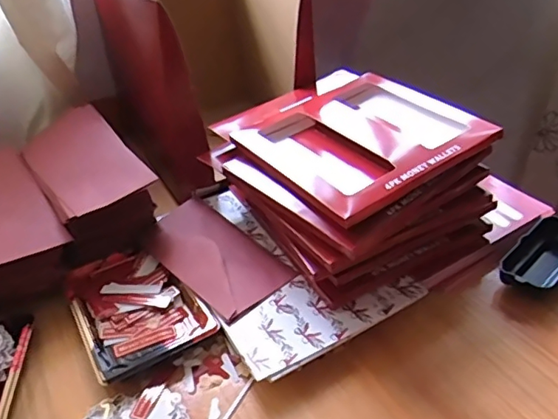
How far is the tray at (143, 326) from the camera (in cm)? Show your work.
Edge pixels: (92, 365), (215, 317)
Actual size ≈ 13.2 cm
Apparent size = √((215 − 92)² + (365 − 317)²) = 132 px
Focal length ≈ 540 px
Distance from the camera = focal length × actual size ÷ apparent size = 540 × 13.2 ÷ 132 = 54.0 cm
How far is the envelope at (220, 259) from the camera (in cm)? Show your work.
Edge pixels: (167, 214), (263, 299)
Actual size ≈ 13.8 cm
Apparent size = √((263 − 167)² + (299 − 214)²) = 128 px
Distance from the camera = focal length × actual size ÷ apparent size = 540 × 13.8 ÷ 128 = 58.2 cm
